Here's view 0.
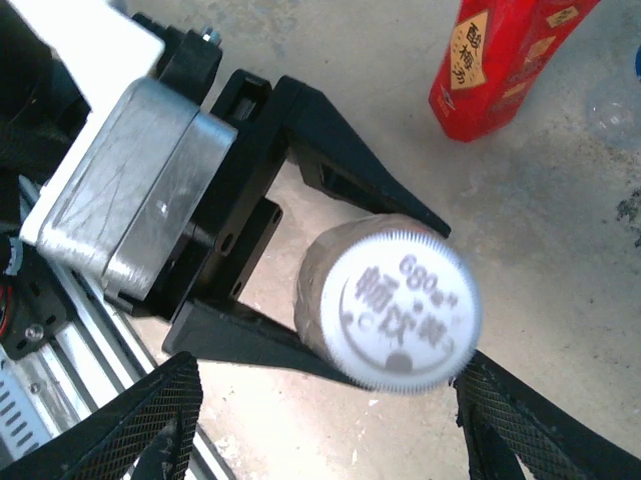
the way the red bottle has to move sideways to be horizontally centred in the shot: left.
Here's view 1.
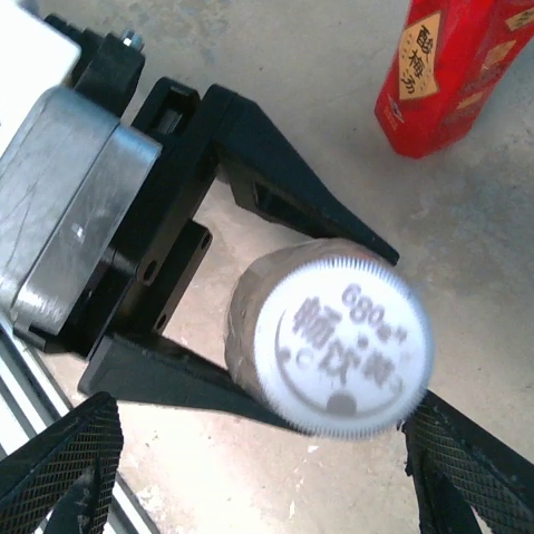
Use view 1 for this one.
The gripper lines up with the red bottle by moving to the right.
